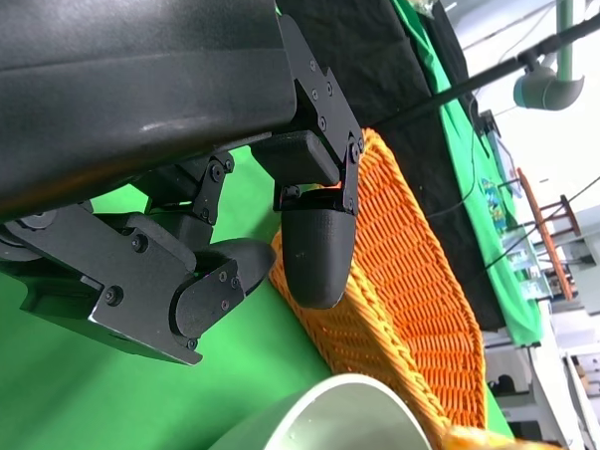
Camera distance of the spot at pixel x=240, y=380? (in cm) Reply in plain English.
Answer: About 25.2 centimetres from the camera.
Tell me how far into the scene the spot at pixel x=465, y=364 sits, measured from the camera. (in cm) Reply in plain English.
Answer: Estimated at 41.8 centimetres.
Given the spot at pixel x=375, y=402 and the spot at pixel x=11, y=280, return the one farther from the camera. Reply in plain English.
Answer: I think the spot at pixel x=375, y=402.
